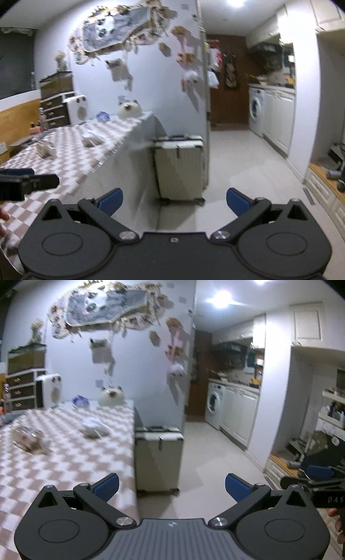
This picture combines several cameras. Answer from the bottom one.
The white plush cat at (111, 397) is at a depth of 36.9 inches.
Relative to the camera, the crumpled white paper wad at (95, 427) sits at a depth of 19.9 inches.
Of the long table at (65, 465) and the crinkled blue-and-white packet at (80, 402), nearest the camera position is the long table.
